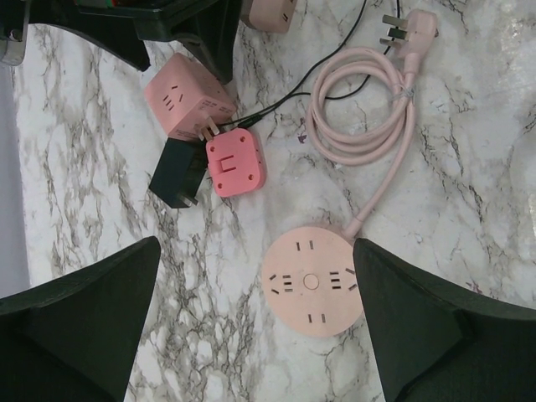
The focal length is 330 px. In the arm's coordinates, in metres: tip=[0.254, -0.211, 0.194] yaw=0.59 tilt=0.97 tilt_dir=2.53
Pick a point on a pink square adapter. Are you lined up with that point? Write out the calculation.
Pink square adapter: at (185, 95)
Where the gripper would land if lowered straight down: (348, 227)
Gap right in the picture ≈ -0.140 m
Gap up in the picture ≈ 0.123 m
Picture right, in the arm's axes = (cos(yaw), sin(yaw)) = (cos(0.59), sin(0.59)) = (0.831, 0.556)
Picture up, in the arm's axes = (-sin(yaw), cos(yaw)) = (-0.556, 0.831)
Move = gap right × picture right + gap up × picture up = -0.140 × (0.831, 0.556) + 0.123 × (-0.556, 0.831) = (-0.185, 0.024) m
New position = tip + move = (0.254, -0.211) + (-0.185, 0.024) = (0.069, -0.187) m
Distance to move = √((-0.185)² + 0.024²) = 0.187 m
Lined up (within 0.02 m)? 0.187 ≥ 0.02, so no
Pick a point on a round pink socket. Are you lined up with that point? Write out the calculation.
Round pink socket: at (310, 285)
Where the gripper would land if lowered straight down: (348, 227)
Gap right in the picture ≈ -0.031 m
Gap up in the picture ≈ -0.053 m
Picture right, in the arm's axes = (cos(yaw), sin(yaw)) = (cos(0.59), sin(0.59)) = (0.831, 0.556)
Picture up, in the arm's axes = (-sin(yaw), cos(yaw)) = (-0.556, 0.831)
Move = gap right × picture right + gap up × picture up = -0.031 × (0.831, 0.556) + (-0.053) × (-0.556, 0.831) = (0.004, -0.061) m
New position = tip + move = (0.254, -0.211) + (0.004, -0.061) = (0.258, -0.272) m
Distance to move = √(0.004² + (-0.061)²) = 0.061 m
Lined up (within 0.02 m)? 0.061 ≥ 0.02, so no
